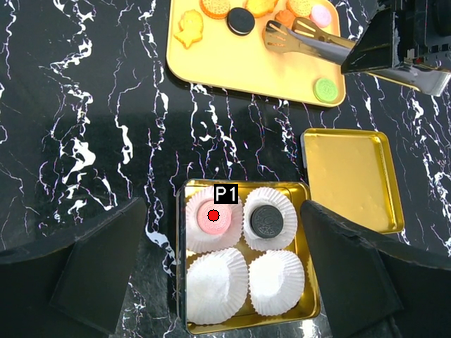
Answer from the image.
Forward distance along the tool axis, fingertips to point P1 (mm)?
103 millimeters
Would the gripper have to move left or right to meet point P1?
left
